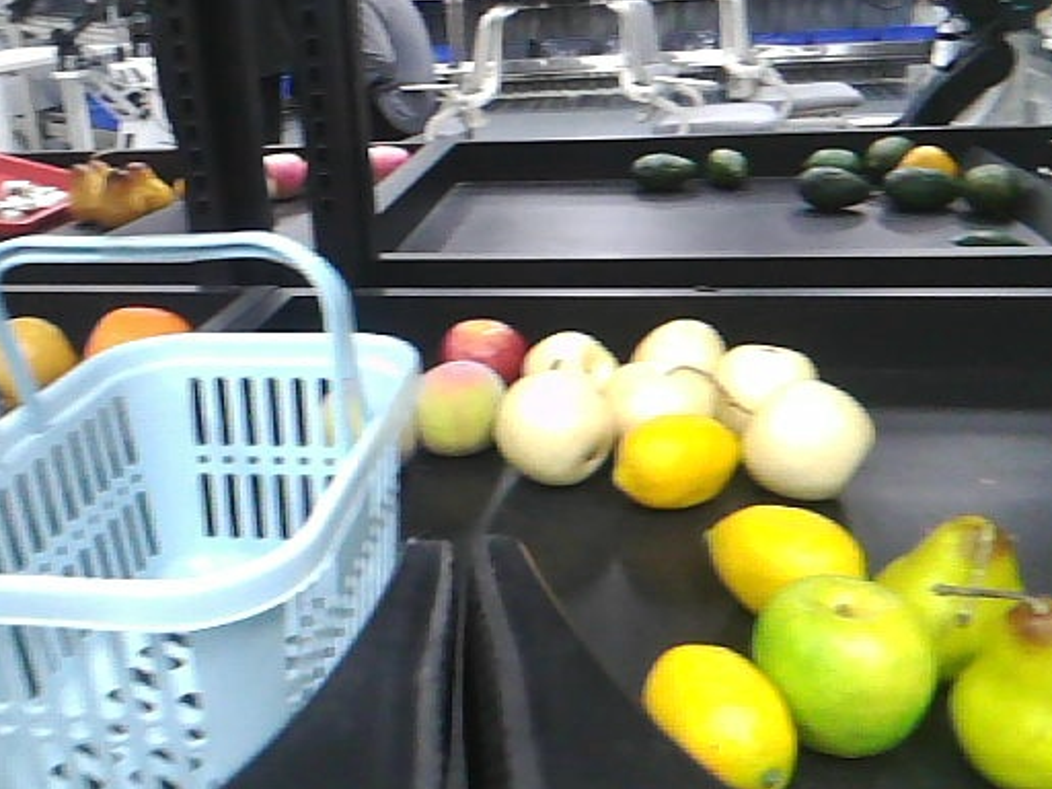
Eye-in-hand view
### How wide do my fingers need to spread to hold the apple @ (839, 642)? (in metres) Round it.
approx. 0.07 metres

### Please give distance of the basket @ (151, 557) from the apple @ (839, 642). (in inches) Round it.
approx. 16 inches

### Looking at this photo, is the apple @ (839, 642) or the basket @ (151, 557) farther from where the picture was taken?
the basket

